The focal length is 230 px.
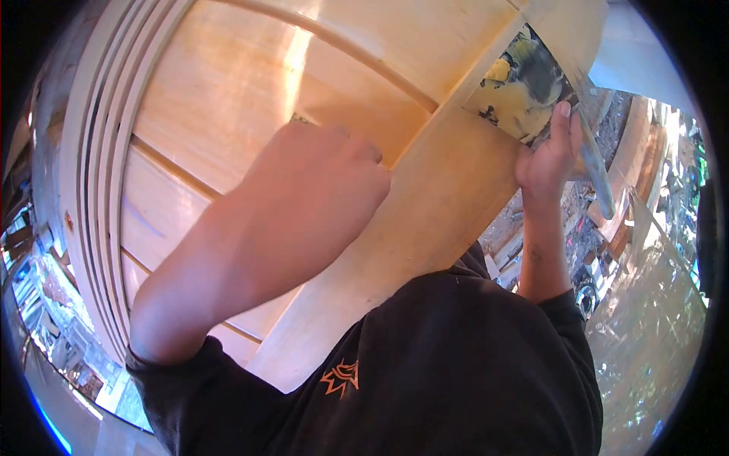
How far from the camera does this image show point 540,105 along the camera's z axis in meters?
0.147

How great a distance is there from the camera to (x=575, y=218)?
1.418 m

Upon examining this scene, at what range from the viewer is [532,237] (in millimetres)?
220

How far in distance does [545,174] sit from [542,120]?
0.187ft

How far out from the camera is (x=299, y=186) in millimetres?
105

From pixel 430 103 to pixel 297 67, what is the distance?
0.456ft

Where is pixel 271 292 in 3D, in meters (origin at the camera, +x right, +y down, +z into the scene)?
(-0.041, 0.026, 0.104)

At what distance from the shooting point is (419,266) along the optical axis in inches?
10.87

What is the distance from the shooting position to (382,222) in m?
0.248

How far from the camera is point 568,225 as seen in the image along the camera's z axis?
4.752ft

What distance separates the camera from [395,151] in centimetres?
22.6

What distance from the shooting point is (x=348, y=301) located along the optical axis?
0.299 m

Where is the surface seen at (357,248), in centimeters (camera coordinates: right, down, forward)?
(-0.1, 1.3, 26.2)

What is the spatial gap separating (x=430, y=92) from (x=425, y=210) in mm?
128

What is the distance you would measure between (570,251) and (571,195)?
59.1 cm

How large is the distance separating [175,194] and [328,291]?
0.789 ft

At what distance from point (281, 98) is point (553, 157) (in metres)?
0.267

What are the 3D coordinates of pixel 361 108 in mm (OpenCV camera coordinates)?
(4, -128, 208)
